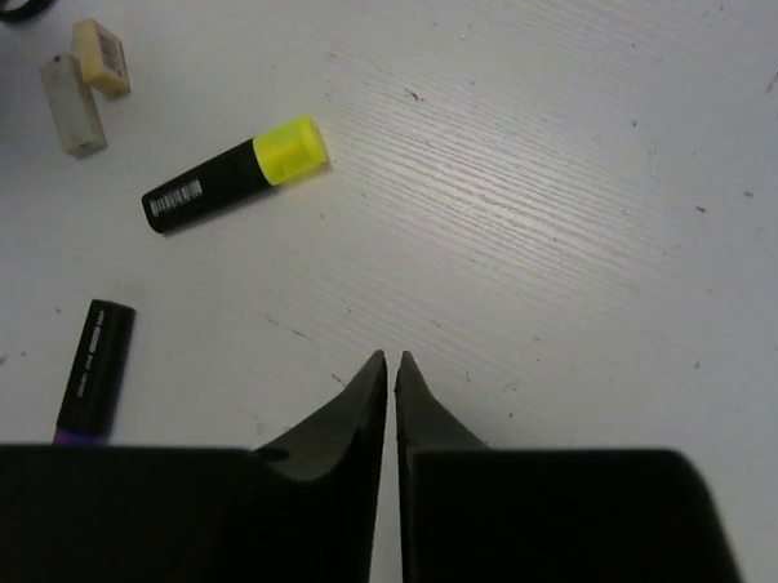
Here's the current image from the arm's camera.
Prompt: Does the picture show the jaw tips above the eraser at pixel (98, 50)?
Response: Nope.

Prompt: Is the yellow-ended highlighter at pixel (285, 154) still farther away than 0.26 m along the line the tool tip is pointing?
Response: Nope

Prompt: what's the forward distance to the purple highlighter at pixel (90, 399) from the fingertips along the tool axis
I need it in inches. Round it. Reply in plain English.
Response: Moving straight along its axis, the tool tip reaches the level of the purple highlighter at pixel (90, 399) after 2 in.

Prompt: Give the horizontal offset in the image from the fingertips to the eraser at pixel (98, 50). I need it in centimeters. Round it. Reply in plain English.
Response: To line the gripper up with the eraser at pixel (98, 50), it needs to move 16 cm left.

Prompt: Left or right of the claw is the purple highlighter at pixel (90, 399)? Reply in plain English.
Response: With the gripper as reference, the purple highlighter at pixel (90, 399) sits to the left.

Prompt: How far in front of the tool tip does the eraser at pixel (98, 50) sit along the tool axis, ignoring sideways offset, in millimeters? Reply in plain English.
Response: The eraser at pixel (98, 50) lies ahead of the gripper tips, along the gripper axis, by 193 mm.

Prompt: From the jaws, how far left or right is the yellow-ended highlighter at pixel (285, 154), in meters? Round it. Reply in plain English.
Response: The TCP must translate sideways to align with the yellow-ended highlighter at pixel (285, 154), by 0.06 m left.

